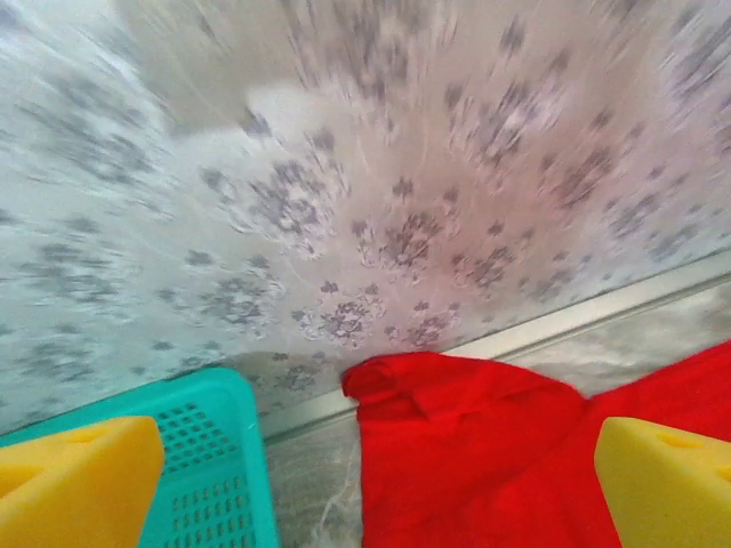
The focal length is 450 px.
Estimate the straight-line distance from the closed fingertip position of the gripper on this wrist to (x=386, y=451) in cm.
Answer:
29.1

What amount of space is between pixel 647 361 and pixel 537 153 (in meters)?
0.23

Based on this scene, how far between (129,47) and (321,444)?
0.32 m

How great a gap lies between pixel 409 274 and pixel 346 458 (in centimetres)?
17.2

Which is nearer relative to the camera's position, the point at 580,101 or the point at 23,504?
the point at 23,504

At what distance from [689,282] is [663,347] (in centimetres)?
7.8

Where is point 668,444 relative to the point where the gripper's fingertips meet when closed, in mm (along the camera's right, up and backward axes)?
(50, 6, 17)

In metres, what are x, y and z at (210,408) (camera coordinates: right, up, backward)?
(-0.118, -0.098, -0.328)

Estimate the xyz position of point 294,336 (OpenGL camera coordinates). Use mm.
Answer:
(-56, -44, -325)

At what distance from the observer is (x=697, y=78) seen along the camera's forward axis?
0.784ft

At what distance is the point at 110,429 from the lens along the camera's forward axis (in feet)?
0.27

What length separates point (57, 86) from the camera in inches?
6.05

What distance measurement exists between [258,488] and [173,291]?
5.00 inches

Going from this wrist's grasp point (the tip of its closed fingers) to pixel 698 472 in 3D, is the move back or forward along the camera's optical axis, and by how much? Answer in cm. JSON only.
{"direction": "back", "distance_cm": 2.6}

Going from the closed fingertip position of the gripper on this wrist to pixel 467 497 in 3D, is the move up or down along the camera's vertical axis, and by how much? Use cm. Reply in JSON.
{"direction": "down", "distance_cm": 13.3}

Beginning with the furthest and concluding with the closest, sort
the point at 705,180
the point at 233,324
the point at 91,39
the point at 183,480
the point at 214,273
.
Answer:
the point at 183,480
the point at 705,180
the point at 233,324
the point at 214,273
the point at 91,39

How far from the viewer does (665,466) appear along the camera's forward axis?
0.237 ft

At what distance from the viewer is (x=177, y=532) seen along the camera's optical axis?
0.36 m

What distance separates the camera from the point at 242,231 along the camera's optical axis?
9.10 inches

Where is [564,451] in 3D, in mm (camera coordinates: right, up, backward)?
(148, -135, -340)

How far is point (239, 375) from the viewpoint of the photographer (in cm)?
31.2

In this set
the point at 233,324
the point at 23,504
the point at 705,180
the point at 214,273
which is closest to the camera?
the point at 23,504

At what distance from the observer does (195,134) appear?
0.18 m

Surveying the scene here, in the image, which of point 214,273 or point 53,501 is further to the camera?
point 214,273

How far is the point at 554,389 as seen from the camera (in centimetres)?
36.2

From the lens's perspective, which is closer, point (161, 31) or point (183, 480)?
point (161, 31)

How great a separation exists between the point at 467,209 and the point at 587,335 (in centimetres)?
20.2
